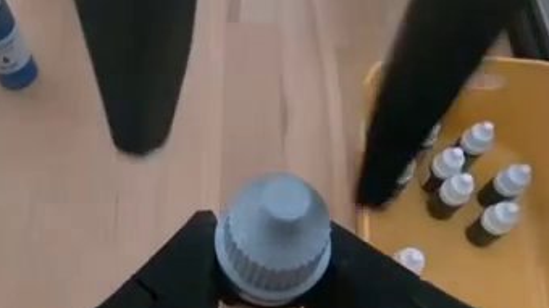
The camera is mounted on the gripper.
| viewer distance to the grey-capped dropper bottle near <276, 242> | 2.9in |
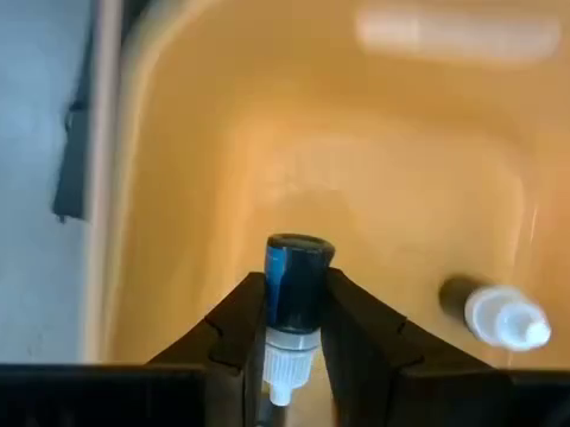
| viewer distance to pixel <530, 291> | 6.1in |
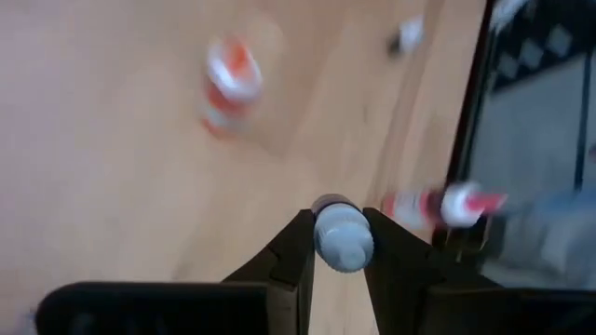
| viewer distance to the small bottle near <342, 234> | 3.2in |
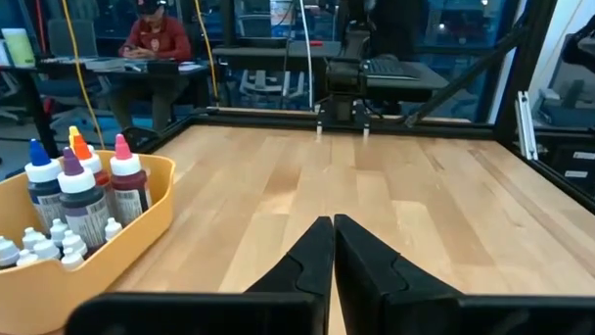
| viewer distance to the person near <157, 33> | 99.7in |
